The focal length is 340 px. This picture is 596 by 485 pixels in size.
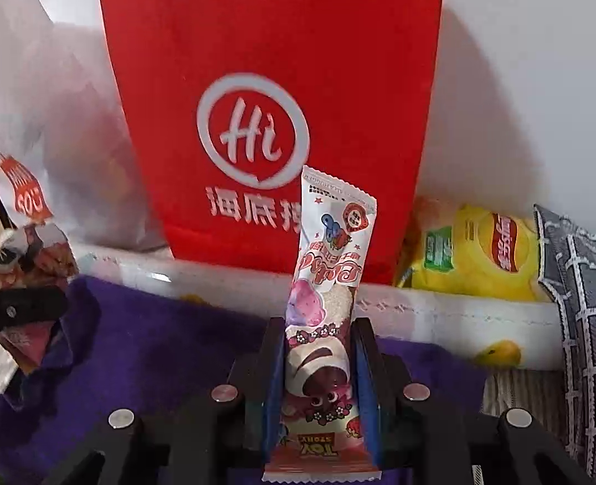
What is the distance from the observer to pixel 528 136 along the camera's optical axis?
0.260 meters

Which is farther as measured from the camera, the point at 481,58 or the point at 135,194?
the point at 135,194

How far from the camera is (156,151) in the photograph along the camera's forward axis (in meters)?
0.255

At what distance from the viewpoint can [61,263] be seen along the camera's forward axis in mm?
162

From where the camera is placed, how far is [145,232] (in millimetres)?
347

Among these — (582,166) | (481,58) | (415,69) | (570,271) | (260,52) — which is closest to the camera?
(415,69)

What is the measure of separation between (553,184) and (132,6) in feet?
1.336

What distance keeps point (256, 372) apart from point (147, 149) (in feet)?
0.770

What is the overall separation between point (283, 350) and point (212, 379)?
168 millimetres

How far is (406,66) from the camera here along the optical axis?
15.4cm

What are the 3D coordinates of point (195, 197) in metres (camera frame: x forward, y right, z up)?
(0.278, -0.087, 0.038)

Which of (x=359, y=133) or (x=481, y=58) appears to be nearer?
(x=359, y=133)

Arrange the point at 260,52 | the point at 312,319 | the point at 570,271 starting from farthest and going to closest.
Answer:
1. the point at 570,271
2. the point at 260,52
3. the point at 312,319

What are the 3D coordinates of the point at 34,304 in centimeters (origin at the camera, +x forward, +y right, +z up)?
(13.9, -14.0, -3.3)

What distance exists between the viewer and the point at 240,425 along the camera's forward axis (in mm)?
69

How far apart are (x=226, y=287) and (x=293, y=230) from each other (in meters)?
0.069

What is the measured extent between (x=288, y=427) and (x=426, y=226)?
0.246m

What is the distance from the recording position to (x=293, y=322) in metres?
0.111

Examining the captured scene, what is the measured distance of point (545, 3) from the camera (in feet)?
0.566

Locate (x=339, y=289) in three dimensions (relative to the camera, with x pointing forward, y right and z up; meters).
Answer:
(0.114, 0.014, -0.016)

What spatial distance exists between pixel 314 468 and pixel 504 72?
0.313m

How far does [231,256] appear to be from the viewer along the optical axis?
30.9 cm

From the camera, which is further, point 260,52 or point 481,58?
point 481,58
